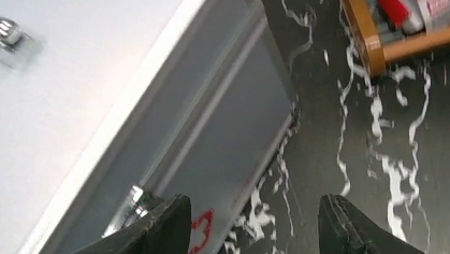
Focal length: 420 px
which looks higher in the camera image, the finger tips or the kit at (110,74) the kit at (110,74)
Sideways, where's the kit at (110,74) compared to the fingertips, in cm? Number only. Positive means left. 6.1
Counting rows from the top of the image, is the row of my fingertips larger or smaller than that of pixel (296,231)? smaller
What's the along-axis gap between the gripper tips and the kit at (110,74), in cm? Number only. 5.7
